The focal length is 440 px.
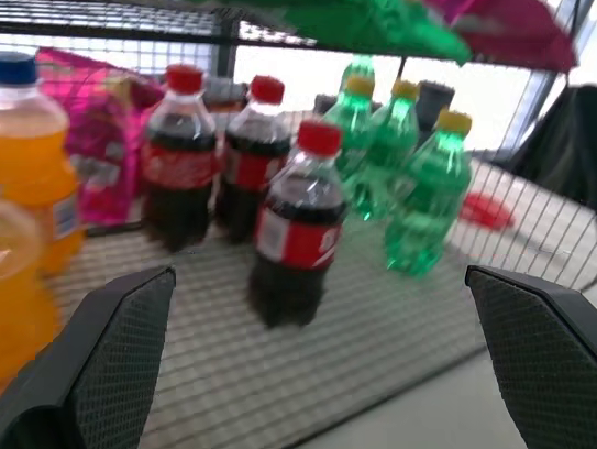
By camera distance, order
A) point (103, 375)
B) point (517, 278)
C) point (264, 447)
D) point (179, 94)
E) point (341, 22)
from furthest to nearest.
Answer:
point (179, 94) > point (264, 447) > point (341, 22) > point (517, 278) > point (103, 375)

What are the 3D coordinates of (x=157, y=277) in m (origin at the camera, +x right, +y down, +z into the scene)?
(-0.030, 0.011, 0.091)

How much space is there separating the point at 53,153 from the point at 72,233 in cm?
6.5

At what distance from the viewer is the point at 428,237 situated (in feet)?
1.344

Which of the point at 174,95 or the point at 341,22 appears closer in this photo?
the point at 341,22

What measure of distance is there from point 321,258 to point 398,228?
0.143m

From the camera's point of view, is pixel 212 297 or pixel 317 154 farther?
pixel 212 297

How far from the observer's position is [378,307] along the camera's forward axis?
37.9 centimetres

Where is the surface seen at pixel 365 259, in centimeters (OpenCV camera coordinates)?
(6.8, 3.6, 44.4)

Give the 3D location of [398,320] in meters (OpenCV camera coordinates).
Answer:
(0.085, 0.082, 0.369)

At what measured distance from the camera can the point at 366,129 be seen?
0.434 m

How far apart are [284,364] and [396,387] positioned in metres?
0.080

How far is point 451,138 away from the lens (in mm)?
384

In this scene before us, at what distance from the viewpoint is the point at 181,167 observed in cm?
33.7

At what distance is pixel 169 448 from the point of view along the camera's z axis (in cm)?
23.2

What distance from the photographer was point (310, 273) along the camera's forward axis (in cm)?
30.3

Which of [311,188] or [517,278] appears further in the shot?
[311,188]

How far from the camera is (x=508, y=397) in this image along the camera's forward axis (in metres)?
0.087

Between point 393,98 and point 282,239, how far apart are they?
10.12 inches

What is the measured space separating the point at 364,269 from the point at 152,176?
216mm

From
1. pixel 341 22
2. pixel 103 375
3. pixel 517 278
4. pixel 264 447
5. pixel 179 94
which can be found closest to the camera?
pixel 103 375

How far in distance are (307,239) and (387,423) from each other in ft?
0.423

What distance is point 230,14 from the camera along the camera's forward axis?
0.193 meters
